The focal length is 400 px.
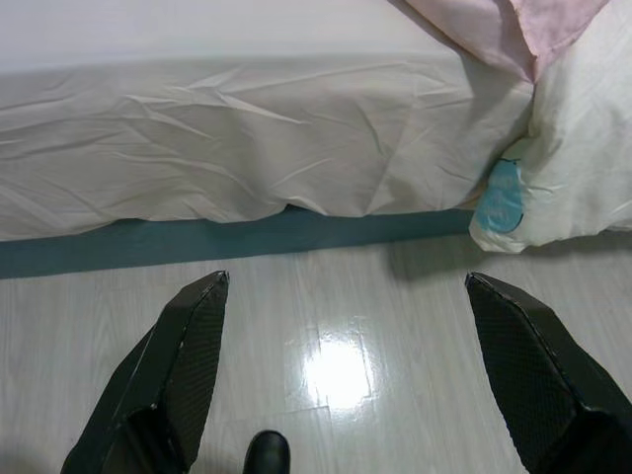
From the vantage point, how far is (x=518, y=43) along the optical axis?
31.4 centimetres

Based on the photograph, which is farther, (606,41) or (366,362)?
(366,362)

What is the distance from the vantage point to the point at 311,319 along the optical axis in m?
0.689

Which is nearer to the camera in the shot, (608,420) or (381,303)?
(608,420)

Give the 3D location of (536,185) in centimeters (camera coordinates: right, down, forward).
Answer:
(22.0, -4.9, 41.8)

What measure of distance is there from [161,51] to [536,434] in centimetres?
34.9

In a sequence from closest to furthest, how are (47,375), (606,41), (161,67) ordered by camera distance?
(161,67)
(606,41)
(47,375)

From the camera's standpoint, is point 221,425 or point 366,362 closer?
point 221,425

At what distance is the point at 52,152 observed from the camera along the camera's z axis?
0.348m

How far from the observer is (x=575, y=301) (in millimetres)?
773

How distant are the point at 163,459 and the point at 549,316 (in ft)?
0.271

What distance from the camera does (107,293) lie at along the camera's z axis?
2.156 ft

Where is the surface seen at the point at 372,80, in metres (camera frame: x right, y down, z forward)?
(0.038, -0.133, 0.344)

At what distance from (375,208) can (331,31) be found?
0.223 metres

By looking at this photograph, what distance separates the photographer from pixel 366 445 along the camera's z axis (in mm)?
629

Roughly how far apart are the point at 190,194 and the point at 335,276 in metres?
0.336

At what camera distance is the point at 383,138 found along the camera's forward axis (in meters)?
0.393

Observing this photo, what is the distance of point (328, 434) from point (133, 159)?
510mm

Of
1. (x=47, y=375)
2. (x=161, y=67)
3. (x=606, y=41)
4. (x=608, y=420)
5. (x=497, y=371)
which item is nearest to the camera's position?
(x=608, y=420)

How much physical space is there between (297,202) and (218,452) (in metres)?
0.421

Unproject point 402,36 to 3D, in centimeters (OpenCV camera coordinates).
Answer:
(6.3, -17.1, 34.0)

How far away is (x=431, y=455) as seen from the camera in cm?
63.0

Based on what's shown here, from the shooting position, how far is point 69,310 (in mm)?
640
